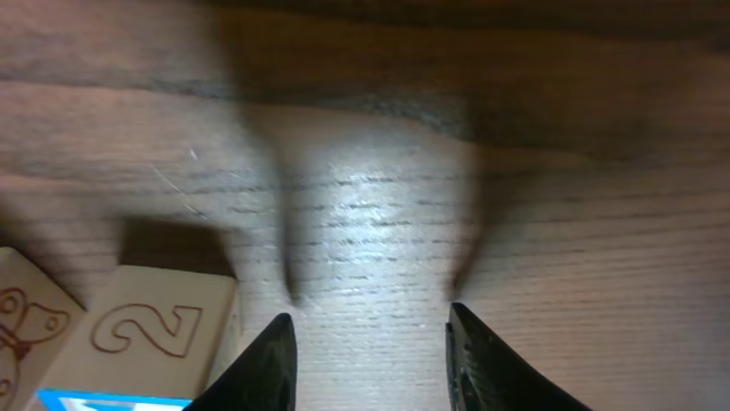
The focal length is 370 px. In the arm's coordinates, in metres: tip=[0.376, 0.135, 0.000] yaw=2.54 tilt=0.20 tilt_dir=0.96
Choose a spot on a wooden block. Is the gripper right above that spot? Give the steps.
Wooden block: pixel (41, 313)
Going straight down, the gripper lands at: (361, 309)
Offset right in the picture ≈ -0.077 m
Offset up in the picture ≈ 0.010 m
Picture right, in the arm's axes = (cos(yaw), sin(yaw)) = (cos(2.54), sin(2.54)) = (-0.824, 0.566)
Picture up, in the arm's axes = (-sin(yaw), cos(yaw)) = (-0.566, -0.824)
Move = offset right × picture right + offset up × picture up = -0.077 × (-0.824, 0.566) + 0.010 × (-0.566, -0.824) = (0.058, -0.052) m
New position = tip + move = (0.376, 0.135) + (0.058, -0.052) = (0.434, 0.083) m
Distance to move = √(0.058² + (-0.052)²) = 0.078 m
Lined up (within 0.02 m)? 0.078 ≥ 0.02, so no
